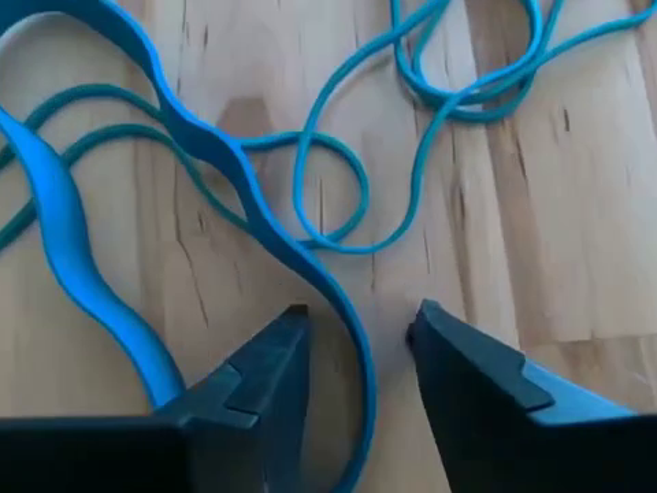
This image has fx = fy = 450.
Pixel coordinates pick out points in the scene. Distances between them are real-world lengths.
The vector from the spot at (197, 115) to the spot at (259, 280) has a length of two inches.
The depth of the spot at (197, 115) is five inches.
The distance between the lens and the spot at (617, 173) is four inches.
From where the picture was taken, the spot at (418, 47) is about five inches away.
The Euclidean distance from the spot at (617, 173) to the spot at (62, 39) measures six inches.
